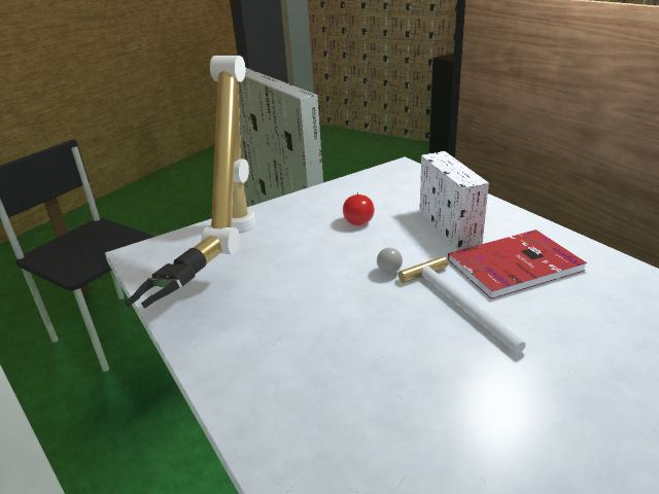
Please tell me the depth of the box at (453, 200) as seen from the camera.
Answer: 1.217 metres
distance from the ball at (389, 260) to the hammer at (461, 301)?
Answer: 0.179 metres
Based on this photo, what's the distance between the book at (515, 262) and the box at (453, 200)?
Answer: 0.193 metres
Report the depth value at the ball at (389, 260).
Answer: 1.145 metres
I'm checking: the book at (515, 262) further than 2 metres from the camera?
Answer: nope
